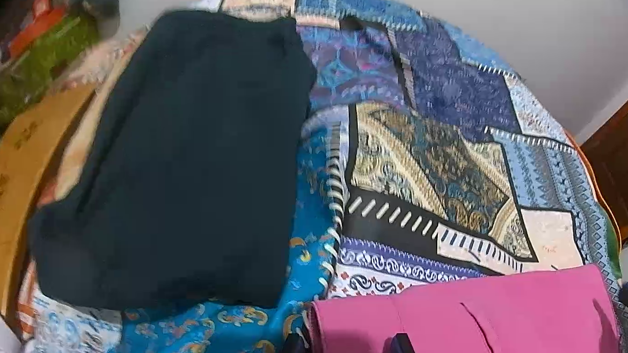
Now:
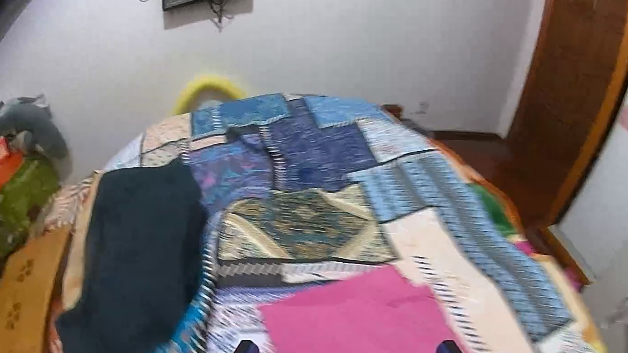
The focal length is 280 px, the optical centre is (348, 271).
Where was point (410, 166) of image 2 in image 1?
[552, 154]
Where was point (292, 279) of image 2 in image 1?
[448, 253]
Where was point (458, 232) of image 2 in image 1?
[584, 252]
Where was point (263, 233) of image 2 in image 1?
[415, 165]
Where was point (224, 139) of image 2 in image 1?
[338, 25]
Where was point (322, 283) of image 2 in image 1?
[481, 272]
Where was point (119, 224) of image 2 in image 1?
[172, 81]
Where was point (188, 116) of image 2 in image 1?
out of view
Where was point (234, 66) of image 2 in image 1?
out of view
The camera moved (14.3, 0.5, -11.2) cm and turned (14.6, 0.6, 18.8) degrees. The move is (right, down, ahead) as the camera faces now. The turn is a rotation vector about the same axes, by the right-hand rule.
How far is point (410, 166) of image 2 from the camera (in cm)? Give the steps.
In image 1: (552, 154)
Lens distortion: too large to triangulate
Estimated depth ≈ 49.8 cm
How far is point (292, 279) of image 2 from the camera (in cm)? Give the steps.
In image 1: (448, 253)
Lens distortion: small
With the camera's turn undone = (448, 253) rotated by (-14.6, -0.6, -18.8) degrees = (445, 293)
Parallax in x = 445 − 292 = 153 px
Pixels from centre = 445 − 348 = 97 px
Depth = (focal length × move right − pixels from centre × move ahead) ÷ parallax = (280 × 14.3 − 97 × (-11.2)) ÷ 153 = (4004 − (-1086.4)) ÷ 153 = 5090.4 ÷ 153 = 33.3 cm
